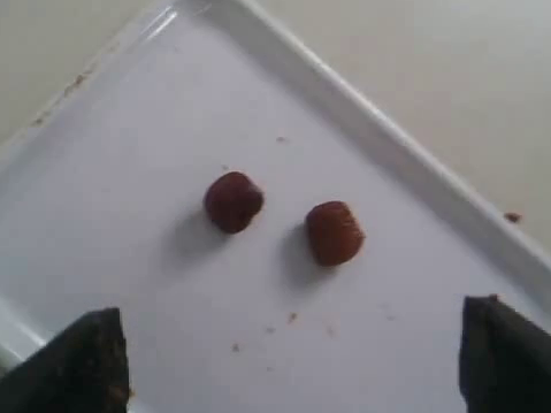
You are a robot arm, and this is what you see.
Prompt: Give the two-axis move, ignoring depth, that centers the gripper on the tray at (333, 398). Use a full sentence.
Response: Relative to where the gripper currently aims, the tray at (333, 398) lies 0.8 in right and 4.3 in down.

Prompt: What depth does the camera see the tray at (333, 398) at? Use a full sentence.
Response: From where the picture was taken, the tray at (333, 398) is about 10.3 in away.

